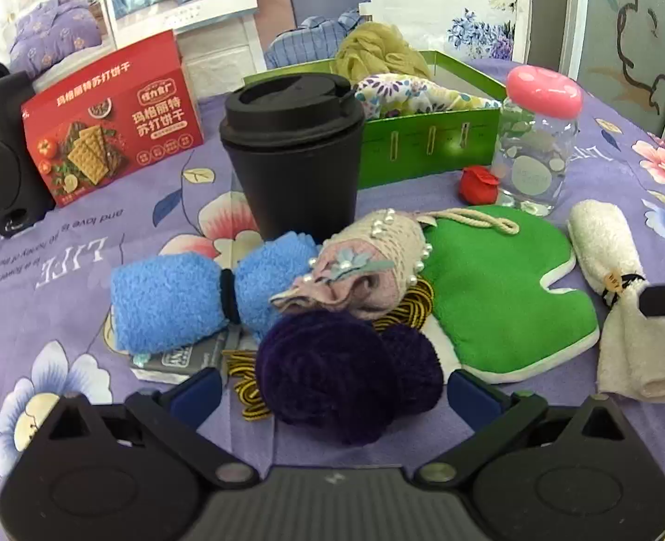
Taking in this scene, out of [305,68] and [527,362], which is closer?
[527,362]

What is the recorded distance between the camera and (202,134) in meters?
0.413

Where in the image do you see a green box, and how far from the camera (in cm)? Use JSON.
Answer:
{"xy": [424, 135], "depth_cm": 28.1}

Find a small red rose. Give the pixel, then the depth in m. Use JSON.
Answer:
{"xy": [478, 183], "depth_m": 0.268}

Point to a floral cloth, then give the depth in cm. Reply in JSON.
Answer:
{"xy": [411, 95], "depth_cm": 24.5}

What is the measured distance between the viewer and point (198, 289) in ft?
0.545

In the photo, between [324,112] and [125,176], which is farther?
[125,176]

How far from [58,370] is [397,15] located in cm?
62.4

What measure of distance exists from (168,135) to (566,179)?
1.534 feet

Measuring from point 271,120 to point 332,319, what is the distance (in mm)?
102

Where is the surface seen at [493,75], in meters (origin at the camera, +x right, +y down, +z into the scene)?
(0.286, -0.355, 0.502)

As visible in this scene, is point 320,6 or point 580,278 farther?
point 320,6

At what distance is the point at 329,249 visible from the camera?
163mm

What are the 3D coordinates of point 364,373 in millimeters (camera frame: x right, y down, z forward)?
(13, 41, 133)

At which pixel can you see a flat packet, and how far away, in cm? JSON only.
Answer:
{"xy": [183, 361], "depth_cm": 17.4}

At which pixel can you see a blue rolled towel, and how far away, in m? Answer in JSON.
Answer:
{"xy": [196, 298], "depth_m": 0.165}

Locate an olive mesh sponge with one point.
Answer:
(378,51)

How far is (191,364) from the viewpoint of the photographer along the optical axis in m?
0.174

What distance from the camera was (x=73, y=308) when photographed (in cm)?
23.6

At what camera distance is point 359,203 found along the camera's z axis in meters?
0.296

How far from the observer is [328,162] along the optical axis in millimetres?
180

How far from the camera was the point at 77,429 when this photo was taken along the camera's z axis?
2.55 inches

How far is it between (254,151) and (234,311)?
0.084 m
